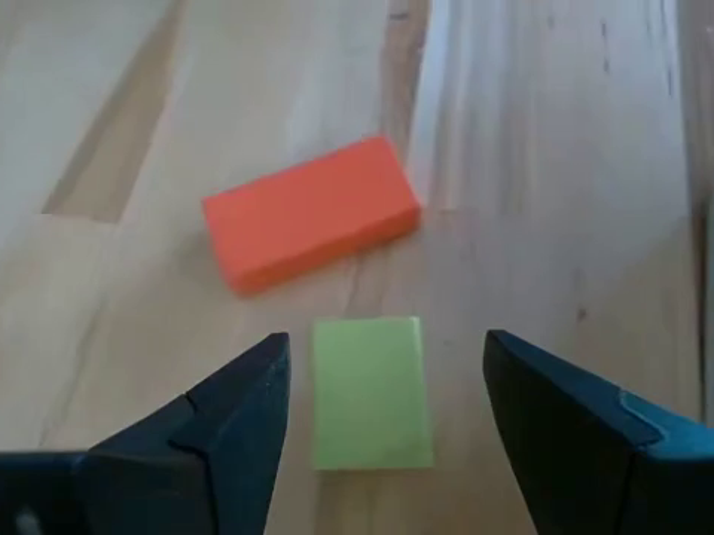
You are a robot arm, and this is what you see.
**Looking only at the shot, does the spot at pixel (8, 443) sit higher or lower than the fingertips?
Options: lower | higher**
lower

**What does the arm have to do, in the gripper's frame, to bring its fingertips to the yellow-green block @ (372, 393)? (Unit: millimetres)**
4 mm left / 15 mm down / 5 mm forward

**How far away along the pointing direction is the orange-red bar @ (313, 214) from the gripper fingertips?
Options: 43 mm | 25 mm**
43 mm

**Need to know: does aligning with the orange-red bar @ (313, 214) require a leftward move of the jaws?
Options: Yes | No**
Yes

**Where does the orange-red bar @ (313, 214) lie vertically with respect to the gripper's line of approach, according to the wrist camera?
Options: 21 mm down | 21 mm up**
21 mm up

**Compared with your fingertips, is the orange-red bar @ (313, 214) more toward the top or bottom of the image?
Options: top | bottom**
top

